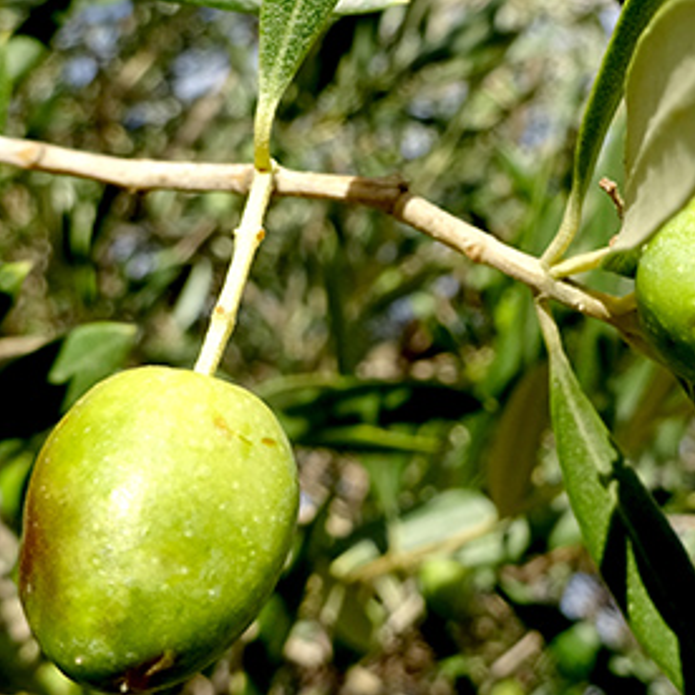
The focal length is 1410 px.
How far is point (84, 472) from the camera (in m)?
0.10
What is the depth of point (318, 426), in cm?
16.8
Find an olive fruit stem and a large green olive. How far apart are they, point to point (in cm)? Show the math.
Olive fruit stem: at (237, 273), depth ≈ 10.3 cm
Large green olive: at (154, 527), depth ≈ 9.4 cm
Gap in the image plane ≈ 1.8 cm
Depth gap = 10.3 − 9.4 = 0.9 cm
Distance = √(gap in the image plane² + depth gap²) = √(1.8² + 0.9²) = 2.0 cm
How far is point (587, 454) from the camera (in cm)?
11.8
